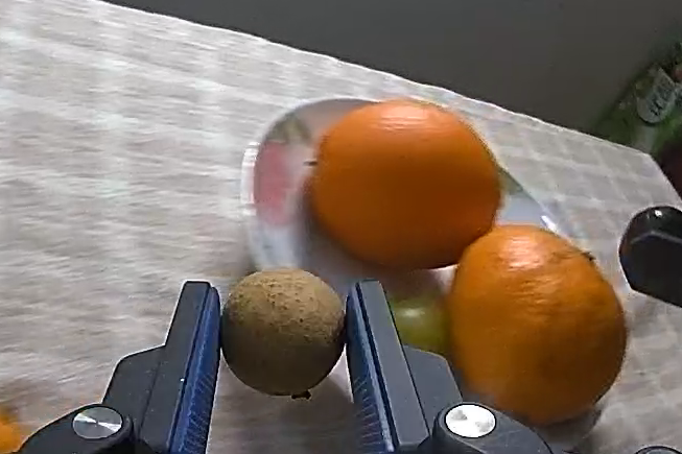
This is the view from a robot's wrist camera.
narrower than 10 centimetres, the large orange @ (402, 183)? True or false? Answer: True.
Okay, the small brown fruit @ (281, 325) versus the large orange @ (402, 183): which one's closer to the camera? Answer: The small brown fruit.
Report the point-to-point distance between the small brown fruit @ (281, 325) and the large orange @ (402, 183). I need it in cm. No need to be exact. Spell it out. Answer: Twelve centimetres.
